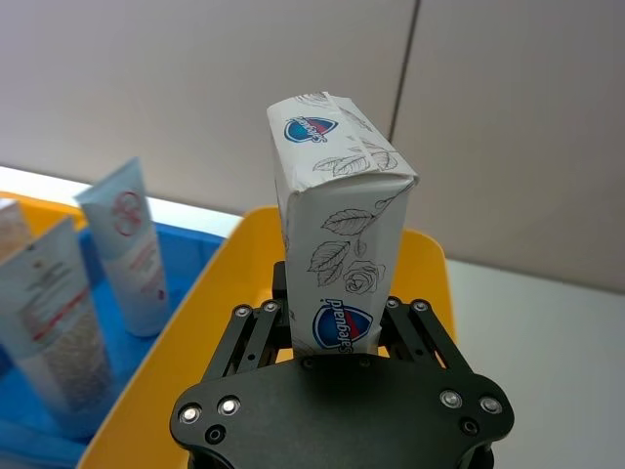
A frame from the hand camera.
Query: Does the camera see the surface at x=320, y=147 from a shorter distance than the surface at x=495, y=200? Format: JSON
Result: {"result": true}
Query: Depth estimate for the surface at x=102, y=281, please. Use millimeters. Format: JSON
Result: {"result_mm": 421}
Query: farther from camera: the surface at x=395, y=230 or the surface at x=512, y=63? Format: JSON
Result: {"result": "surface at x=512, y=63"}
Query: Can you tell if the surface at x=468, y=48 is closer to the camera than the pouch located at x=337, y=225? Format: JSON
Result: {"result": false}
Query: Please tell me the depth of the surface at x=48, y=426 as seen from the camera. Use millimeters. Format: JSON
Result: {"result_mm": 310}
